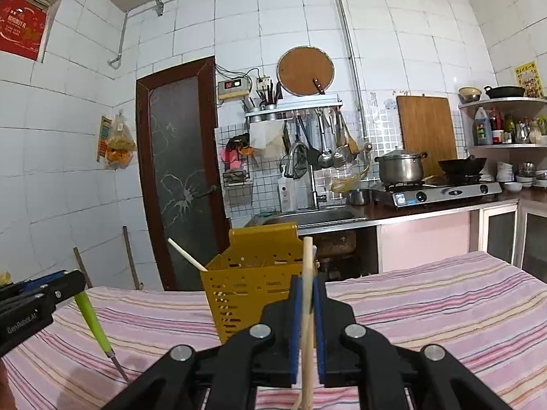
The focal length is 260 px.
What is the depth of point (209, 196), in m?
1.64
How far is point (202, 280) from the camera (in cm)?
31.7
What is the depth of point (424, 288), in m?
0.42
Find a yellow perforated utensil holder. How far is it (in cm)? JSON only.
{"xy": [250, 276], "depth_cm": 31.4}
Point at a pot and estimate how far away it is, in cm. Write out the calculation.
Location: (398, 167)
Edges: (400, 149), (403, 183)
Apparent size = √((403 − 400)² + (183 − 149)²) = 34 px
Physical size ≈ 17.1 cm
Depth = focal length × physical size / apparent size = 260 × 17.1 / 34 = 130.8 cm
